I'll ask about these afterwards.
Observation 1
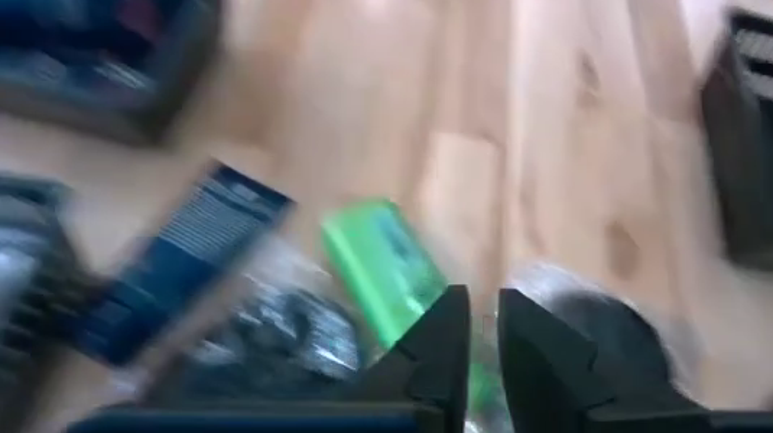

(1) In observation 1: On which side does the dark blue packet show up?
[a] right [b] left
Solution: [b]
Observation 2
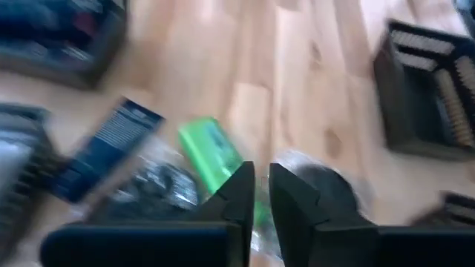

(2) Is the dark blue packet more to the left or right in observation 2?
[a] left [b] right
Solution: [a]
